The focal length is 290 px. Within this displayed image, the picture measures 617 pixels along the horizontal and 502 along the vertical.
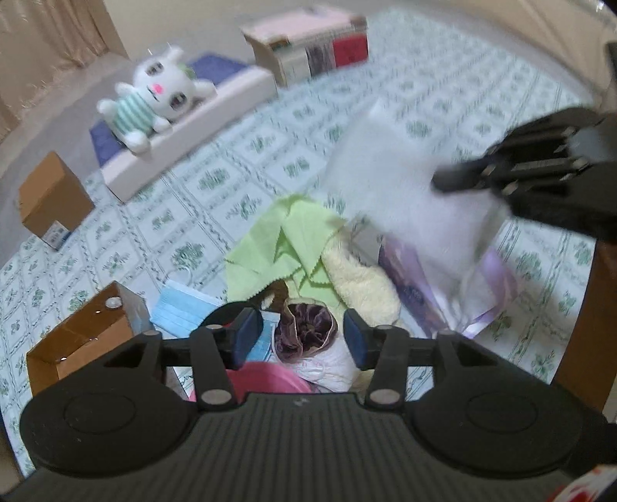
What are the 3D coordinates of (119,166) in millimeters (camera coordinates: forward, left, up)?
(398, 302, 129)

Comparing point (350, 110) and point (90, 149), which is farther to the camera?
point (90, 149)

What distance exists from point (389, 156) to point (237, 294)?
8.94 inches

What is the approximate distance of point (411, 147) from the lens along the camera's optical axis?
0.196 m

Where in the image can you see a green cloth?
(284,247)

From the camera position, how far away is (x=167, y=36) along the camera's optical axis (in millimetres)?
921

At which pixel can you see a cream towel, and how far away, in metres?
(362, 286), 0.263 metres

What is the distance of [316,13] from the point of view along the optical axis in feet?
1.712

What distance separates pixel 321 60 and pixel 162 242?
1.553 feet

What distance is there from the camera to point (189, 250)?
0.370 m

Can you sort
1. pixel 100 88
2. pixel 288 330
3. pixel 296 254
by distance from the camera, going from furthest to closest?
pixel 100 88, pixel 296 254, pixel 288 330

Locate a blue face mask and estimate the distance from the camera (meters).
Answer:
(178,312), 0.318 meters

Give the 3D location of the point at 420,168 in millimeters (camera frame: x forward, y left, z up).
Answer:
(192, -87, 55)

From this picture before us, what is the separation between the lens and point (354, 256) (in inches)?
11.11

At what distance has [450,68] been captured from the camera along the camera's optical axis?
528mm

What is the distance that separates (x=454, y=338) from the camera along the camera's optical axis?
83 millimetres

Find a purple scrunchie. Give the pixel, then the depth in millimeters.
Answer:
[304,328], 245 millimeters

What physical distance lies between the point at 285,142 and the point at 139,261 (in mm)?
291

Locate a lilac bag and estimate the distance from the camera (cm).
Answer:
[435,293], 23.6 cm

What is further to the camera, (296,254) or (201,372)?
(296,254)

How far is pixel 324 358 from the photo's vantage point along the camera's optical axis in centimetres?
23.2

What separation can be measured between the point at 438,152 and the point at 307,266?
0.289 meters
